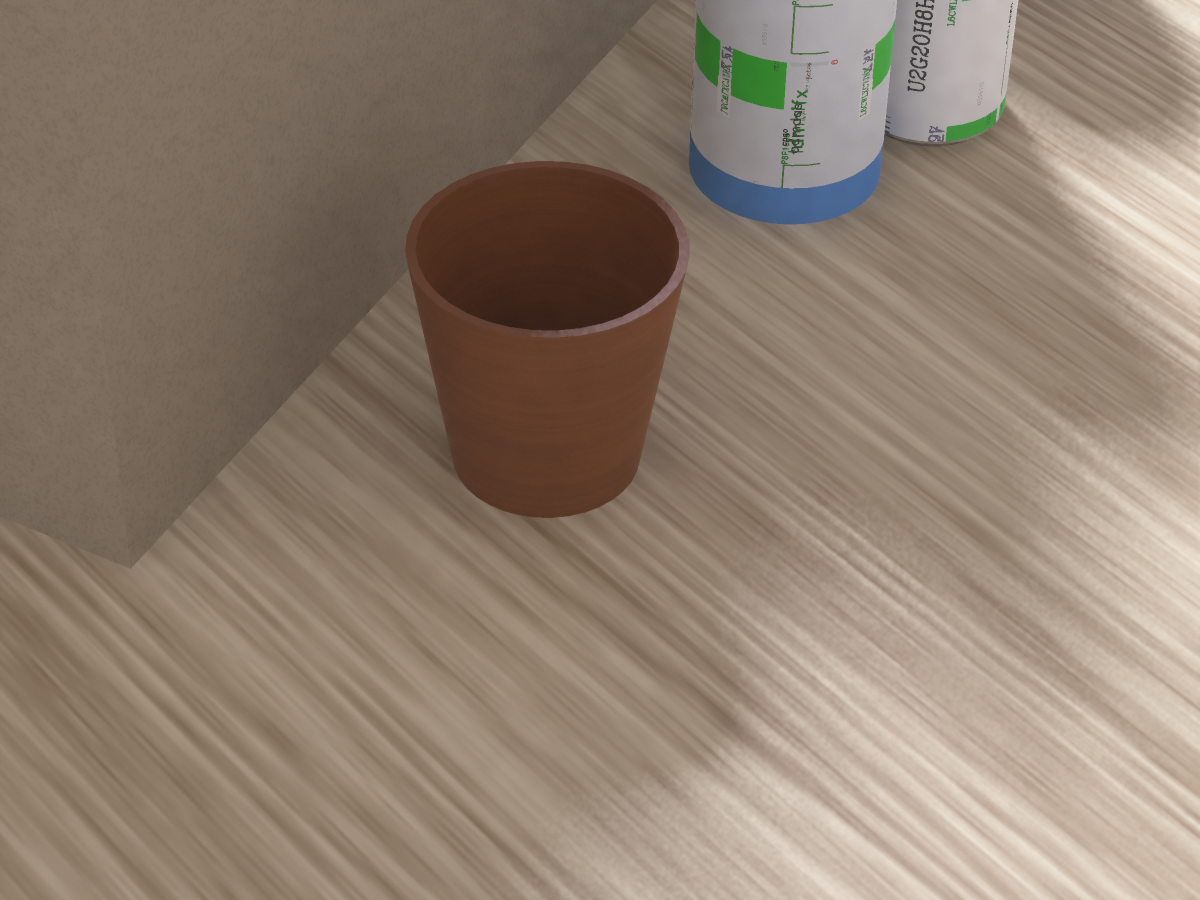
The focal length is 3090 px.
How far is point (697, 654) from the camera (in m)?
0.873
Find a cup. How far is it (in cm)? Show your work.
Pixel: (555, 273)
Opposite edges: (527, 162), (605, 503)
Size in the image = √((605 − 527)² + (503 − 162)²) = 350 px
Real size ≈ 10.3 cm
Distance from the camera = focal length × real size ÷ size in the image = 3090 × 10.3 ÷ 350 = 90.9 cm
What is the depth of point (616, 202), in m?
0.909
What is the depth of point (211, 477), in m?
0.922
